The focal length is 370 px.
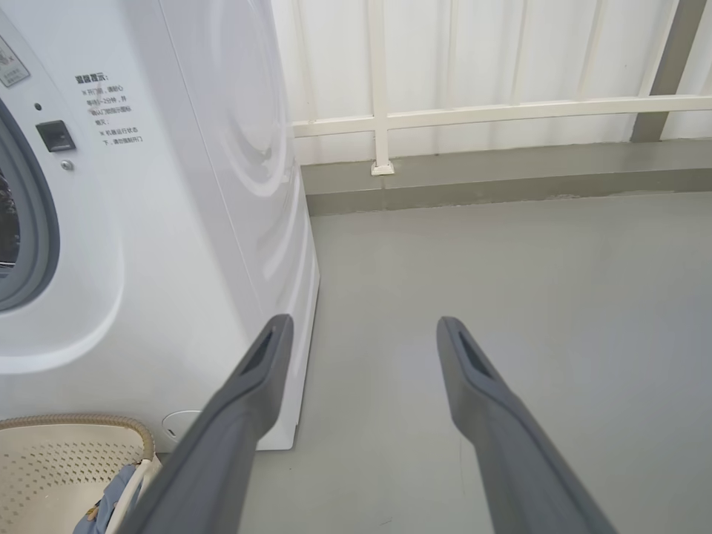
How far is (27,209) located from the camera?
0.302 meters

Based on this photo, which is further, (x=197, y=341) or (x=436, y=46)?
(x=436, y=46)

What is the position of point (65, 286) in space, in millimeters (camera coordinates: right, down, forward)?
(-289, 20, 359)

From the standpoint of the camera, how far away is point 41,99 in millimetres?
253

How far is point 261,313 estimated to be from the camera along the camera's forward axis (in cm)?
42.0

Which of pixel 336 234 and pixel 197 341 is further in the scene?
pixel 336 234

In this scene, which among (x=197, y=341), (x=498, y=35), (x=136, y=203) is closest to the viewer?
(x=136, y=203)

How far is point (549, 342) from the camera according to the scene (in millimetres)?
645

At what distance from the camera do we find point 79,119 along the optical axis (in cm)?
24.8

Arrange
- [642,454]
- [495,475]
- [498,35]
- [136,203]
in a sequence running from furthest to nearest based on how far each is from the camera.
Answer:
1. [498,35]
2. [642,454]
3. [136,203]
4. [495,475]

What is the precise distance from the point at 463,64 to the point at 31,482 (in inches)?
49.67

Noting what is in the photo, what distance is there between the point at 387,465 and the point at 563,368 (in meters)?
0.326

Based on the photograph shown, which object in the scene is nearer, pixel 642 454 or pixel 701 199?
pixel 642 454

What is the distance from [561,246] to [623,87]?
569 millimetres

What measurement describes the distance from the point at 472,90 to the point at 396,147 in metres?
0.282

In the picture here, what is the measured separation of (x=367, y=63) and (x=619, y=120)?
2.702 ft

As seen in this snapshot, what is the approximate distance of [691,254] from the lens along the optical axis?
796mm

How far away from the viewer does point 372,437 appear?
1.750 ft

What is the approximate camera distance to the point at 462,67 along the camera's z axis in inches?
40.37

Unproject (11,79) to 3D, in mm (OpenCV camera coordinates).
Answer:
(-243, -132, 246)

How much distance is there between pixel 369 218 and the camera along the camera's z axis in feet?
3.587

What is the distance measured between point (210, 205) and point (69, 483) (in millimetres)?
490

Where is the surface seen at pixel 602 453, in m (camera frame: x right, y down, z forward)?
(0.325, 0.246, 0.480)
